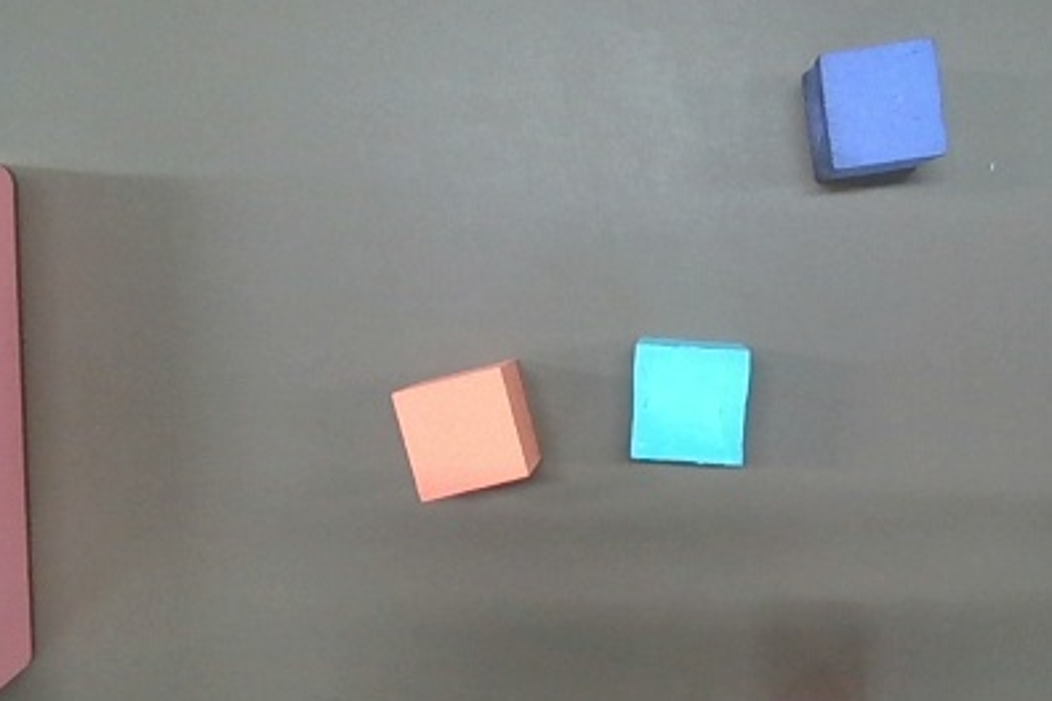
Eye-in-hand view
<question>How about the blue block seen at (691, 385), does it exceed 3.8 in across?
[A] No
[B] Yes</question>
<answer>A</answer>
